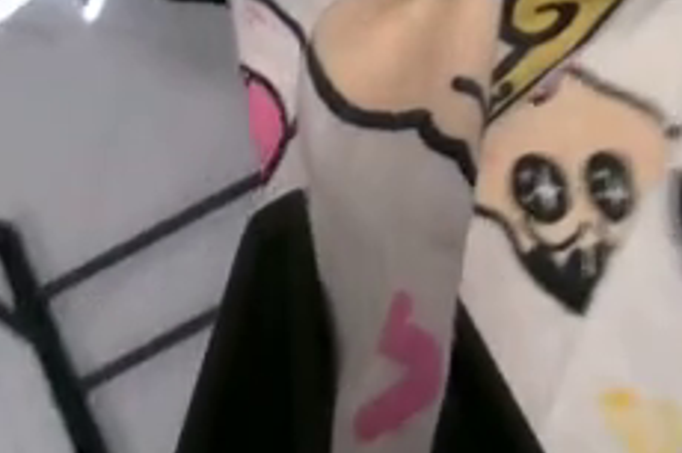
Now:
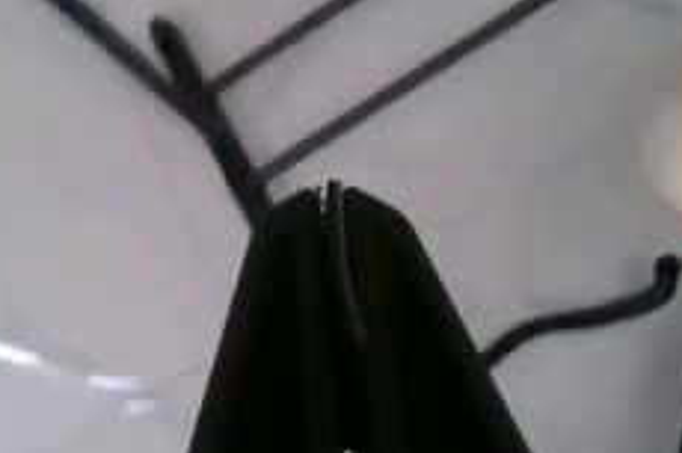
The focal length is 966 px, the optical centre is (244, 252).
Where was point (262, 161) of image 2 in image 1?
[85, 370]
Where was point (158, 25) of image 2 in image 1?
out of view
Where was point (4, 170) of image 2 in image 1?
out of view
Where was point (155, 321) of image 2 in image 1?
out of view
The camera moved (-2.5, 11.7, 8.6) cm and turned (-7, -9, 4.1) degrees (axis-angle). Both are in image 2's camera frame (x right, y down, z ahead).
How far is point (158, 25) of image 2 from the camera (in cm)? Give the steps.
Same point in image 1: out of view, so can't triangulate
Estimated depth ≈ 124.2 cm
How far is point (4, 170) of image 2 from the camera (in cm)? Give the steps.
Same point in image 1: out of view, so can't triangulate
Estimated depth ≈ 129.2 cm
